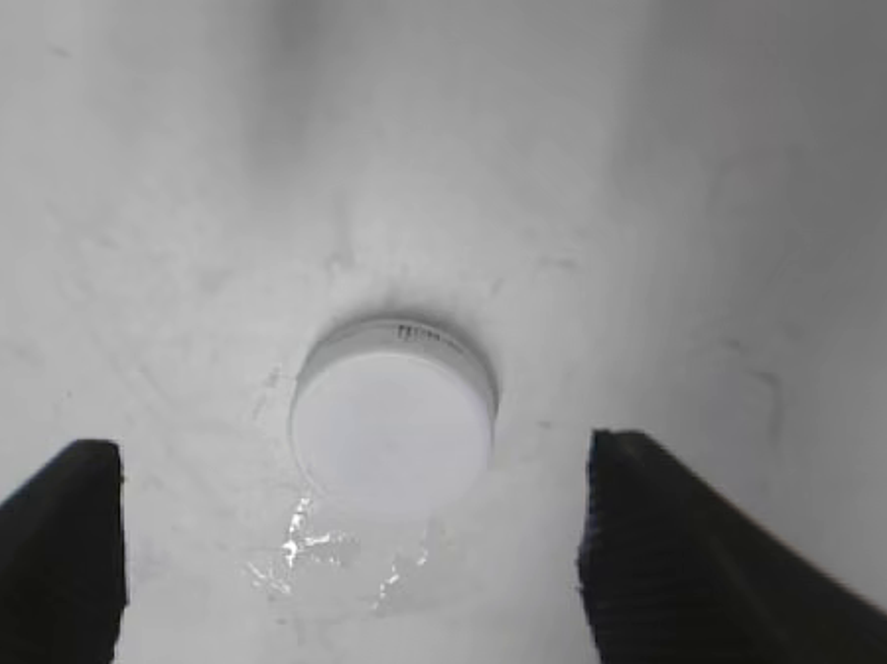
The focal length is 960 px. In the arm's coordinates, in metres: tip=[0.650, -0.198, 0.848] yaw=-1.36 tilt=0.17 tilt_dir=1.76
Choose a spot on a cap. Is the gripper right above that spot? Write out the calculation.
Cap: pixel (351, 452)
Where the gripper would land: (409, 298)
Error right in the image ≈ -0.009 m
Error up in the image ≈ -0.028 m
Image right, in the arm's axes = (cos(yaw), sin(yaw)) = (cos(-1.36), sin(-1.36)) = (0.209, -0.978)
Image up, in the arm's axes = (-sin(yaw), cos(yaw)) = (0.978, 0.209)
Move = error right · image right + error up · image up = -0.009 · (0.209, -0.978) + (-0.028) · (0.978, 0.209) = (-0.029, 0.003) m
Target = tip + move = (0.650, -0.198) + (-0.029, 0.003) = (0.621, -0.195) m
Distance to move = √((-0.029)² + 0.003²) = 0.029 m
Lined up (within 0.02 m)? 0.029 ≥ 0.02, so no
